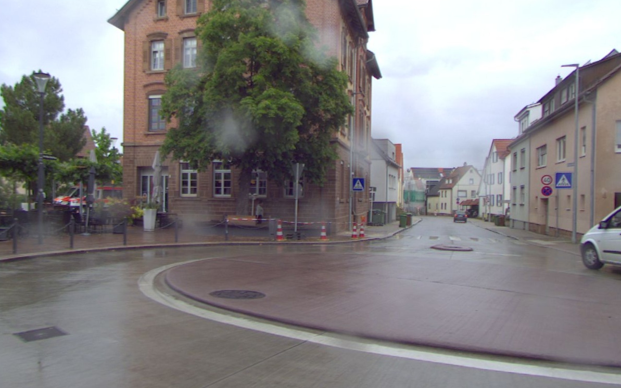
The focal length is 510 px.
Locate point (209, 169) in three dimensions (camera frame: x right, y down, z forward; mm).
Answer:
(-5916, -1370, 29281)

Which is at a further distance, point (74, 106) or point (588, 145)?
point (74, 106)

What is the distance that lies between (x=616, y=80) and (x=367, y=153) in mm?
22078

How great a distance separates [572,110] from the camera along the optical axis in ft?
85.1

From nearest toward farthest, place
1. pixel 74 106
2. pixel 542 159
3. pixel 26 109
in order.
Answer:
pixel 542 159, pixel 26 109, pixel 74 106

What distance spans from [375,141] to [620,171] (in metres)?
27.9

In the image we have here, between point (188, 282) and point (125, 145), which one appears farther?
point (125, 145)

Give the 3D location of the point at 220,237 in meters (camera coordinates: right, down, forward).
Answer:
(-3.22, 1.48, 17.86)

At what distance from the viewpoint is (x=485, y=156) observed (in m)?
76.1

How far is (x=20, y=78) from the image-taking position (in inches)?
1707

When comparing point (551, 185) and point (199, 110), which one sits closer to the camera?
point (199, 110)

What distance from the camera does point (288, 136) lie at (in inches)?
826

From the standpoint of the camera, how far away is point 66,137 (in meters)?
45.3

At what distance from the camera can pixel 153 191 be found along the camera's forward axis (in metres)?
26.1

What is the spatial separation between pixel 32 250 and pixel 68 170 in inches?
384

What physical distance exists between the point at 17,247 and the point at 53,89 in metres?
37.9

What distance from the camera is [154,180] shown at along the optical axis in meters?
26.1

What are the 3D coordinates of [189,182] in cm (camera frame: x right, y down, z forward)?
(-719, -68, 2970)

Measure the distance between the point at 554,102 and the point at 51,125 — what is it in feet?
127

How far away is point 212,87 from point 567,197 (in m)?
21.5

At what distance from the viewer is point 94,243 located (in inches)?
555

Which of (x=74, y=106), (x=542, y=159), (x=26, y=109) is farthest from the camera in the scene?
(x=74, y=106)

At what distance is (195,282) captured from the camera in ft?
24.3
